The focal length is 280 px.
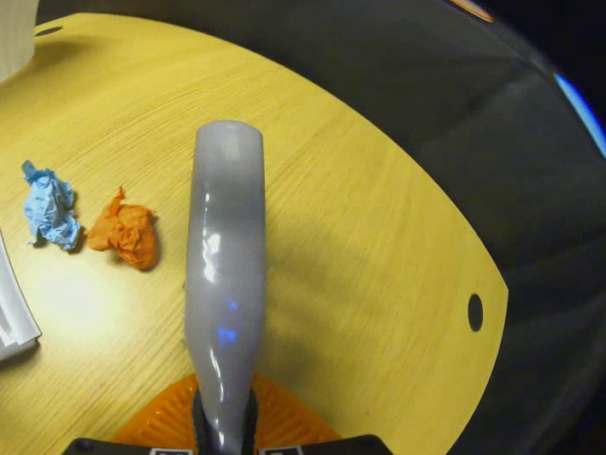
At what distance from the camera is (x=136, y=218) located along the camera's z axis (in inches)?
4.96

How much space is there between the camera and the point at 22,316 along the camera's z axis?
0.287ft

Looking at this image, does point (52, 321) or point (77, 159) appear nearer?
point (52, 321)

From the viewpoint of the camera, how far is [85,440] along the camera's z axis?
39 mm

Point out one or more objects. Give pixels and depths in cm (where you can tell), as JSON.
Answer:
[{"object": "light wood-grain desk", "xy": [359, 227]}, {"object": "blue wad", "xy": [50, 207], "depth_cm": 10.8}, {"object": "orange wad", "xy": [126, 234], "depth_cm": 12.0}]

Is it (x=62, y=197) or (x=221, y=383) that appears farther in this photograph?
(x=62, y=197)

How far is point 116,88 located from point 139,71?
0.136ft

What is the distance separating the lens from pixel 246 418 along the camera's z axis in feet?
0.27

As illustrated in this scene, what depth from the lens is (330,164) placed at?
0.24 m

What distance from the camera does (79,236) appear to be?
124mm

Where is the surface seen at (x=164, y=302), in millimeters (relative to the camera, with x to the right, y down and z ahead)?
(-74, 45, 133)

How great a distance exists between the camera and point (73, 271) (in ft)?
0.38

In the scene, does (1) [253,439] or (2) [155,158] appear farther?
(2) [155,158]

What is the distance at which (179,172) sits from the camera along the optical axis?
0.17 metres

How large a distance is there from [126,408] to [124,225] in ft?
0.38

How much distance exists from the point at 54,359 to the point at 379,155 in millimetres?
338

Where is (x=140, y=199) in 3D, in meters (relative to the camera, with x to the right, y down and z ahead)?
(-0.096, -0.023, 0.152)

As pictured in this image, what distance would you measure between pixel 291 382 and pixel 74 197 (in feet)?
0.63
